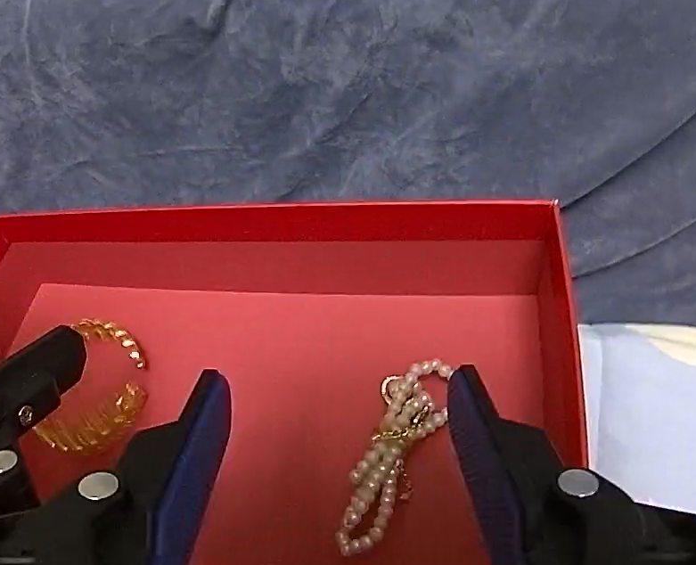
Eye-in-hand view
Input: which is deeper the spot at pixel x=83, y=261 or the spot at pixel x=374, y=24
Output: The spot at pixel x=374, y=24
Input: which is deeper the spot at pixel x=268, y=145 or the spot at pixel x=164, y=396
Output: The spot at pixel x=268, y=145
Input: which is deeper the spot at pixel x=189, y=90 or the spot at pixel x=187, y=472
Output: The spot at pixel x=189, y=90
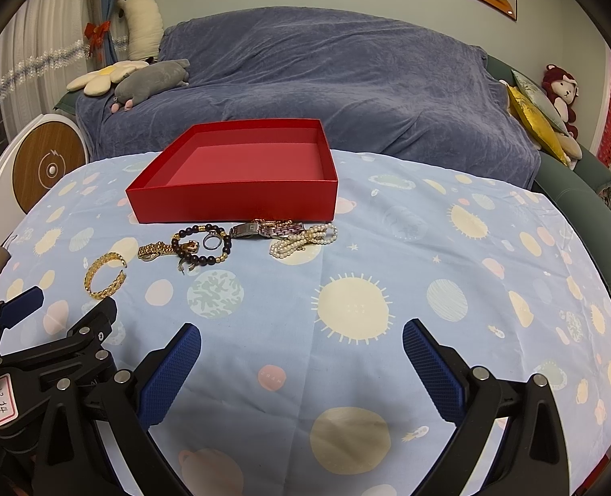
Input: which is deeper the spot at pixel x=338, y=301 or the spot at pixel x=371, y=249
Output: The spot at pixel x=371, y=249
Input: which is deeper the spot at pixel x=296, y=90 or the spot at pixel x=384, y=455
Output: The spot at pixel x=296, y=90
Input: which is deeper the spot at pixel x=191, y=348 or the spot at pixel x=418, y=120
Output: The spot at pixel x=418, y=120
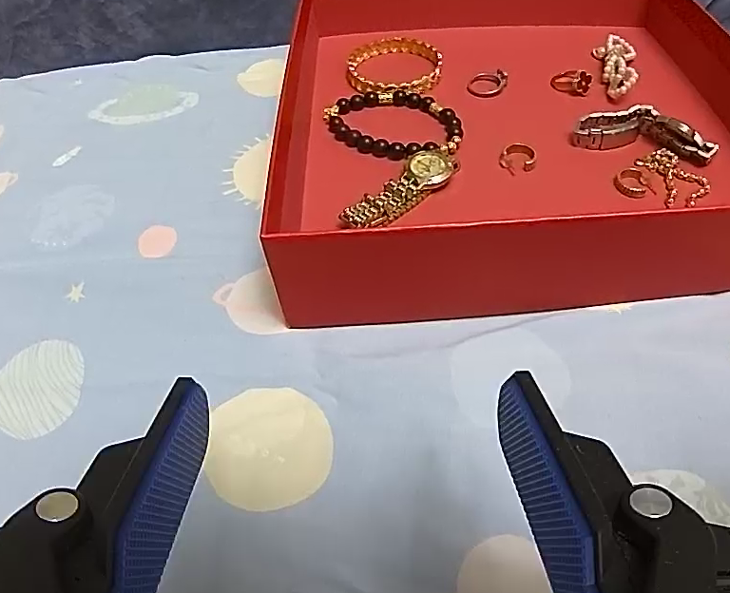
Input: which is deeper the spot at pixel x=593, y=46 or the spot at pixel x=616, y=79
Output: The spot at pixel x=593, y=46
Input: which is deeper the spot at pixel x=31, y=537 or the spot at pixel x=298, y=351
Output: The spot at pixel x=298, y=351
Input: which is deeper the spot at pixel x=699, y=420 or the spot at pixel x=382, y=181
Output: The spot at pixel x=382, y=181
